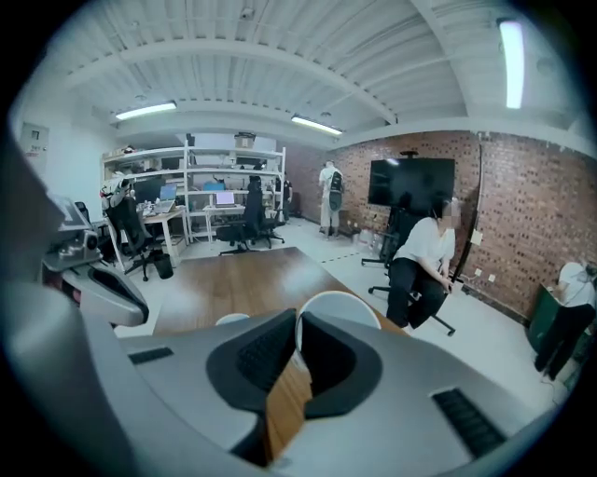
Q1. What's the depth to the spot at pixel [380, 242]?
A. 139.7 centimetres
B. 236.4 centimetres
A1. B

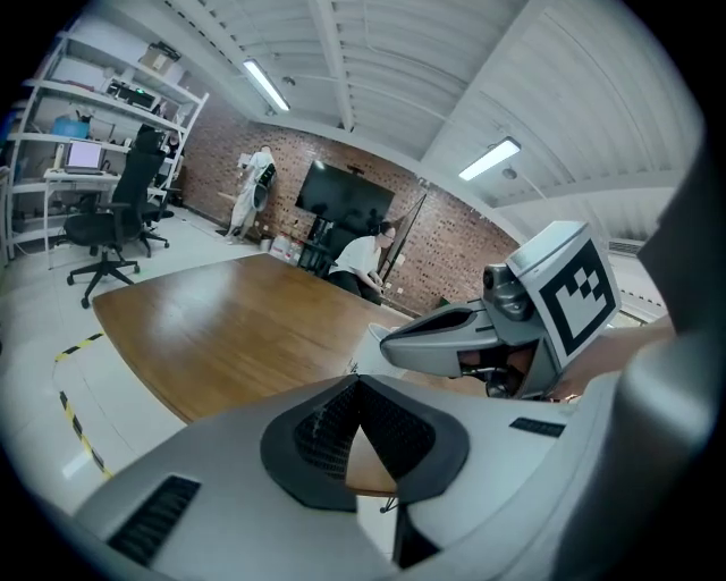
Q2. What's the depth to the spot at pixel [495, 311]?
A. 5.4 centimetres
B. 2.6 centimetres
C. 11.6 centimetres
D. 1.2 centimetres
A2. C

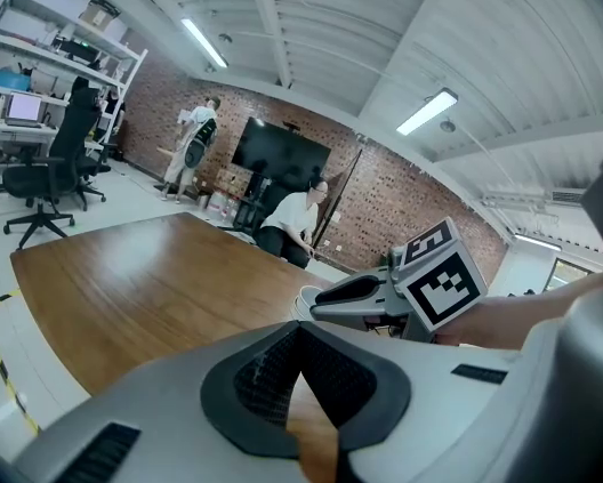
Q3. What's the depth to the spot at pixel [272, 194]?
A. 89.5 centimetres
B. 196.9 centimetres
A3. B

